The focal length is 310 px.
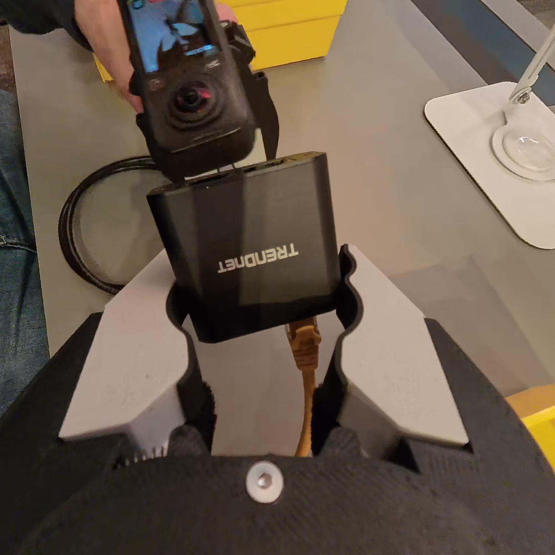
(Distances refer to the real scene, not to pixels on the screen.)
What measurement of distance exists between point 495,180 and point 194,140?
37.1 centimetres

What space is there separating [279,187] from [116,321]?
60mm

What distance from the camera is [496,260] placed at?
0.319 meters

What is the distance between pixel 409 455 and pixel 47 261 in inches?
12.29

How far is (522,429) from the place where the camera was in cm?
6.5

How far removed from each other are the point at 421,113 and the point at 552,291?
0.249 metres

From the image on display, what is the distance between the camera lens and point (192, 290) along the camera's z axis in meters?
0.094

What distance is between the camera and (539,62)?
0.347 metres

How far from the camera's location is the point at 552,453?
0.833 ft

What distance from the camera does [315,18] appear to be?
0.350m

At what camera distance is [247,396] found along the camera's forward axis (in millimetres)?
243

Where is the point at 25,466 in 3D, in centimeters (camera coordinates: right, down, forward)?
(-4.5, 3.4, 5.3)

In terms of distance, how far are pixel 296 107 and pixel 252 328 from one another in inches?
13.88

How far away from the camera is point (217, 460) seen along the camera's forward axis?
0.052m

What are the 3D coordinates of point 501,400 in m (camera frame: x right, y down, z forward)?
(0.048, 0.027, 0.070)

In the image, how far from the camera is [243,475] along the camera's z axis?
0.051 metres

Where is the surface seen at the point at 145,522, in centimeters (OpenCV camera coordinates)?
(-2.0, 3.6, 4.5)

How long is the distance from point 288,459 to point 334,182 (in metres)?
0.318
